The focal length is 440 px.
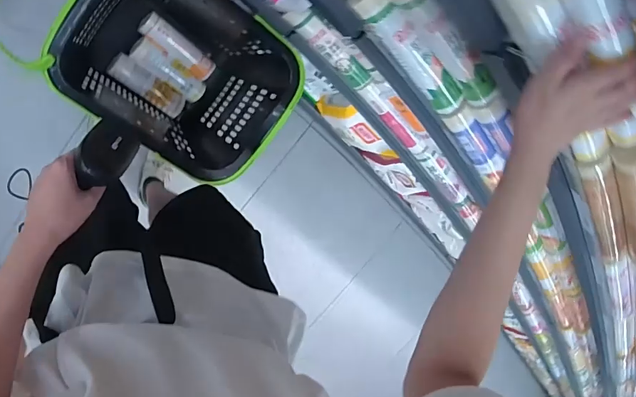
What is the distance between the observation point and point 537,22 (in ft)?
1.168

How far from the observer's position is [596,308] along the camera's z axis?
809 mm

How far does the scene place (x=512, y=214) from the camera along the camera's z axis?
38.2 centimetres

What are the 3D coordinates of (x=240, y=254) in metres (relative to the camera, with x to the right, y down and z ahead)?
(-0.133, 0.097, 0.738)

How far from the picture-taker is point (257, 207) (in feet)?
5.148

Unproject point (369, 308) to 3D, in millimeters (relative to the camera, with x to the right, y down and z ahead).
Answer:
(252, 500, 1980)

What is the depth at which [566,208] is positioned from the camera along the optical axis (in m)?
0.602

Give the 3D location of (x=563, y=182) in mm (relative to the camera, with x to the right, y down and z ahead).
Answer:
(357, -28, 550)

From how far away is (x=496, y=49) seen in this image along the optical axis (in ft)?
1.411

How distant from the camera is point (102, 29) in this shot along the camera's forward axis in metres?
1.028

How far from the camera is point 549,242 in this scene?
95.0cm

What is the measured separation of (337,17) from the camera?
25.91 inches
